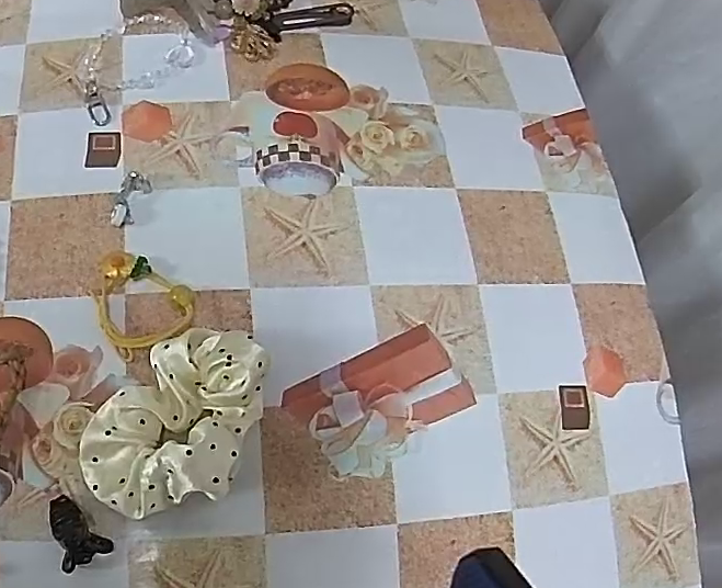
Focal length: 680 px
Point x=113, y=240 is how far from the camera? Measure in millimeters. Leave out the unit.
348

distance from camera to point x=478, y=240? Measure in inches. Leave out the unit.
15.8

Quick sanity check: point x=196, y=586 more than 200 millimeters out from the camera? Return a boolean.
true

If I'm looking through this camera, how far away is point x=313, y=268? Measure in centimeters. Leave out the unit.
36.8

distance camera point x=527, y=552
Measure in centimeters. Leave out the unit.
33.5

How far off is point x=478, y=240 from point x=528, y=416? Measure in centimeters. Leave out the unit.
10.6

